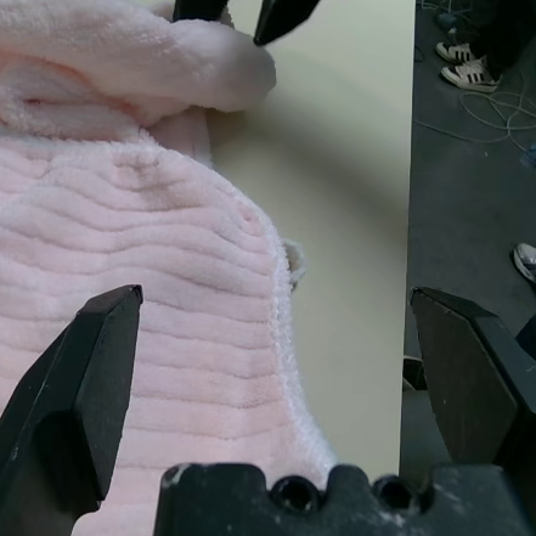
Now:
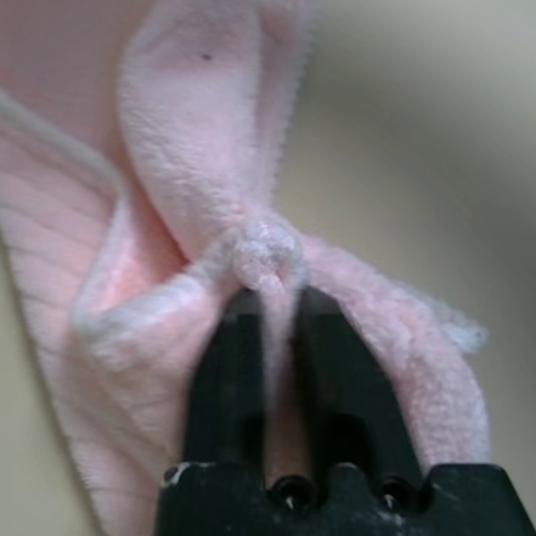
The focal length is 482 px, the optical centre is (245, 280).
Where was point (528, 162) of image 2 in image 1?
[279, 155]
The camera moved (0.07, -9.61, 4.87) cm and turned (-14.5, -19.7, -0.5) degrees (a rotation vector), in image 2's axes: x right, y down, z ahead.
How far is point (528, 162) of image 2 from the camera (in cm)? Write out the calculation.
Match in image 1: (279, 155)
Lens distortion: small
Corrected for the turn = (279, 155) rotated by (14.5, 19.7, 0.5) degrees = (475, -8)
Parallax in y = -8 − 162 = -170 px
Pixels from centre = -8 − 280 = -288 px
Depth = (focal length × move down − pixels from centre × move ahead) / parallax = (482 × (-9.61) − (-288) × 4.87) / (-170) = (-4632.02 − (-1402.56)) / (-170) = -3229.46 / (-170) = 19.0 cm
